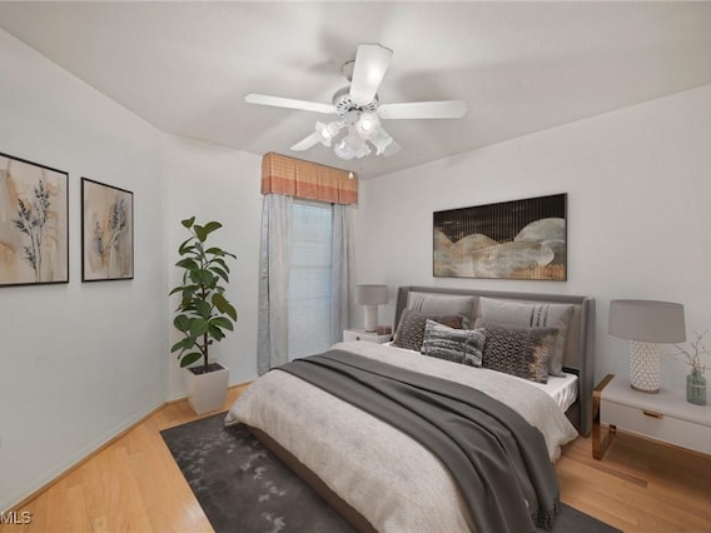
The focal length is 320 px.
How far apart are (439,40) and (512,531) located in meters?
2.36

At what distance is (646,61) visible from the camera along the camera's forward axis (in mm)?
1946

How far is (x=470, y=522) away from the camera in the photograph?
51.0 inches

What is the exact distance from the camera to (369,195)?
4.52 m

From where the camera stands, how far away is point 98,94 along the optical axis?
220 centimetres

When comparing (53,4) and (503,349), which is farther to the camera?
(503,349)

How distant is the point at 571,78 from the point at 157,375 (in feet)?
13.1

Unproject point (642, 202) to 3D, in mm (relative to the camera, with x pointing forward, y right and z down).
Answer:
(2449, 2137, -481)

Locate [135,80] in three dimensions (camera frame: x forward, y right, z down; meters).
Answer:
(2.08, -1.47, -1.24)

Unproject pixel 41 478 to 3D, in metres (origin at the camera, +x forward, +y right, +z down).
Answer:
(1.81, -1.85, 1.25)

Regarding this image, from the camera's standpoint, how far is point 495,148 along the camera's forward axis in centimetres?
322

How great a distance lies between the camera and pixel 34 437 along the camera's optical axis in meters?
1.79

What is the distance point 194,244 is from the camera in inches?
118

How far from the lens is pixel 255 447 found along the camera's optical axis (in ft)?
7.60

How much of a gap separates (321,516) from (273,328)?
2.12m

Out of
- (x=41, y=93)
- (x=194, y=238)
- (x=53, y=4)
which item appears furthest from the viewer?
(x=194, y=238)

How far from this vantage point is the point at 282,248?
3.63 metres

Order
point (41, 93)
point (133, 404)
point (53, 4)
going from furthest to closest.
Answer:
point (133, 404)
point (41, 93)
point (53, 4)

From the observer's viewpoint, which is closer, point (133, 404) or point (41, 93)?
point (41, 93)

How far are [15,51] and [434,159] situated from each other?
3.43 metres

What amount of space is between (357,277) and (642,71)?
11.0ft

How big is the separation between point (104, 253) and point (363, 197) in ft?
10.3

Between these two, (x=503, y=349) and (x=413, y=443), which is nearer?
(x=413, y=443)
